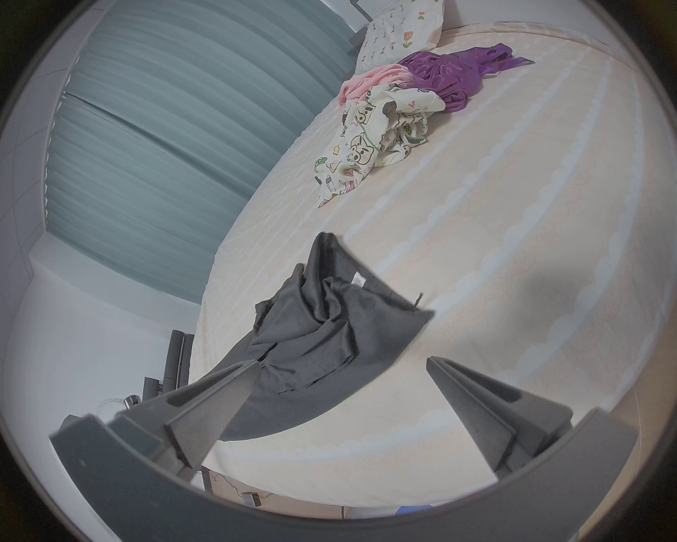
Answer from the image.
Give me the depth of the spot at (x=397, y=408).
Approximately 12.9 centimetres.

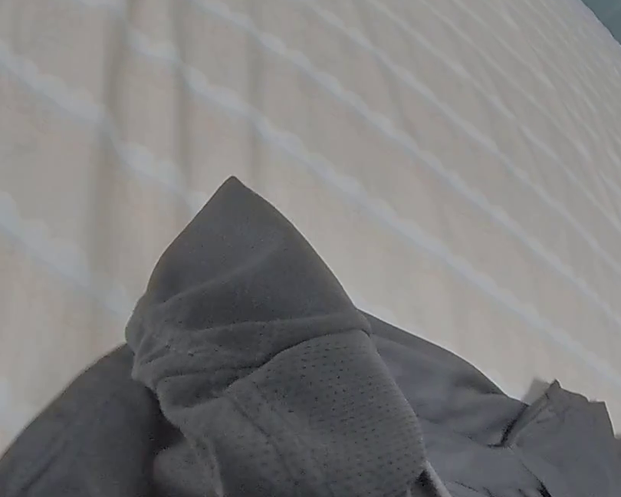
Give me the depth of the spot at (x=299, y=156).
Approximately 28.2 centimetres.

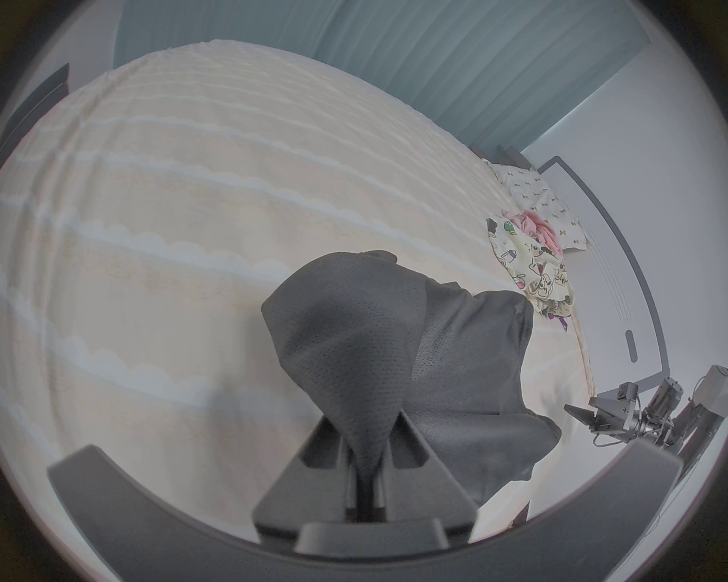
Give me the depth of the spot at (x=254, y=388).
Approximately 8.8 centimetres.

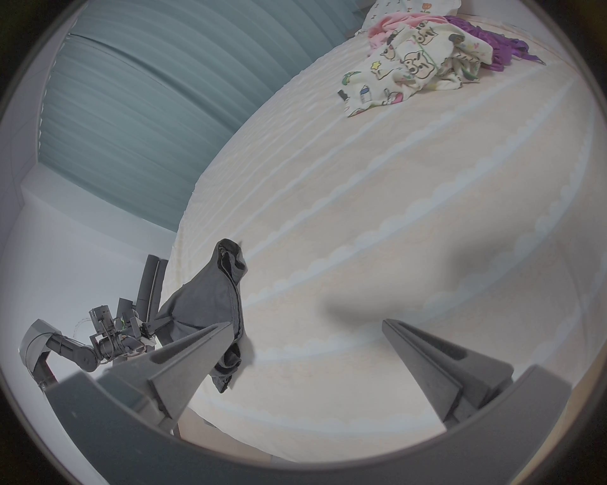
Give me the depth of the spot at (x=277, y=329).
Approximately 17.4 centimetres.

